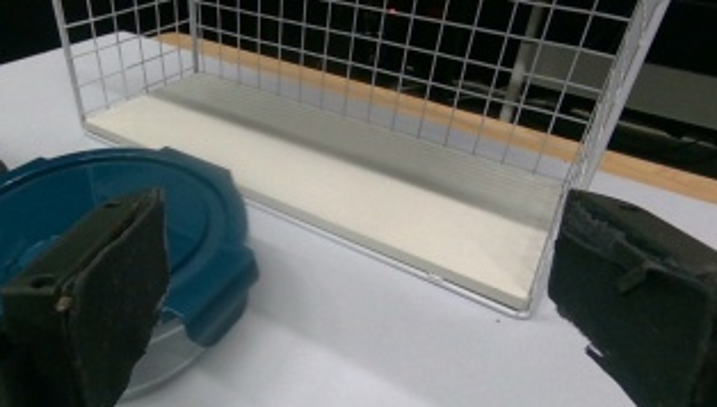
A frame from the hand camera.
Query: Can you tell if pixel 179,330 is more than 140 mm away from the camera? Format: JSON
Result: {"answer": true}
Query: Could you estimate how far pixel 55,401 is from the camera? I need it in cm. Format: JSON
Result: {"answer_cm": 6.3}
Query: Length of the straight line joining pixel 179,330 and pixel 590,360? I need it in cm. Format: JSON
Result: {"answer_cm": 22.6}
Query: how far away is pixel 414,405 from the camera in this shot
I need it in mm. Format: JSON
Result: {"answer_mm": 253}
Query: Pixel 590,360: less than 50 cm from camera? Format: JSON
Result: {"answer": true}
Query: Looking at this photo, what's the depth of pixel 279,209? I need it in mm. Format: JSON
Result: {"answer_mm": 362}
